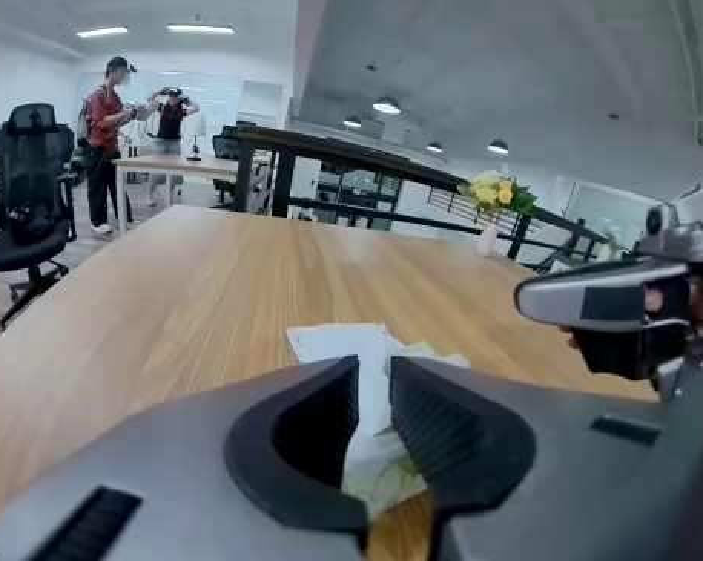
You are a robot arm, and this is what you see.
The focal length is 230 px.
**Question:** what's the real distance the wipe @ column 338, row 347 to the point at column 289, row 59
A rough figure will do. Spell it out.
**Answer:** Eighteen feet

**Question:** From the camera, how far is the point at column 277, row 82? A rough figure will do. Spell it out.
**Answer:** Twelve feet

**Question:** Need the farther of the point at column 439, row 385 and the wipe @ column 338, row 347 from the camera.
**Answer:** The wipe @ column 338, row 347

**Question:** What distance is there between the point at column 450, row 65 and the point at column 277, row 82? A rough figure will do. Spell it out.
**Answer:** Eleven feet

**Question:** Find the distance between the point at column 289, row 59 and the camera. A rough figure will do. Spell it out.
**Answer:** Eleven feet

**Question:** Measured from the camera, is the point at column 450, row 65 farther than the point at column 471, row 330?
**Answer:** Yes

